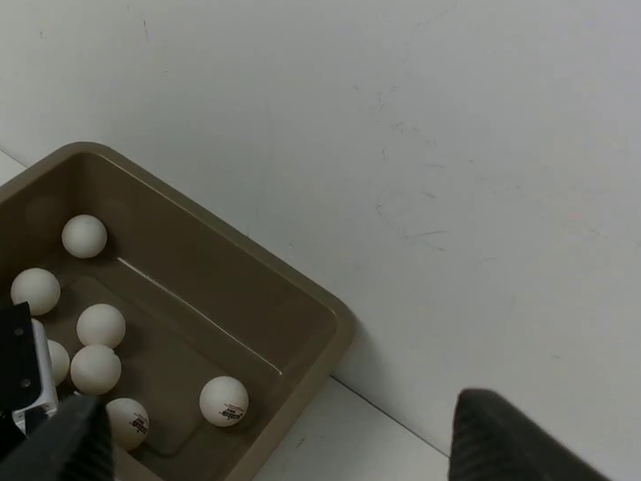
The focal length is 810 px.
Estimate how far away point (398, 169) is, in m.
0.561
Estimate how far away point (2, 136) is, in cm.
81.9
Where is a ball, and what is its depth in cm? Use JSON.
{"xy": [83, 233], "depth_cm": 73.1}
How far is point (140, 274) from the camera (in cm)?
75.4
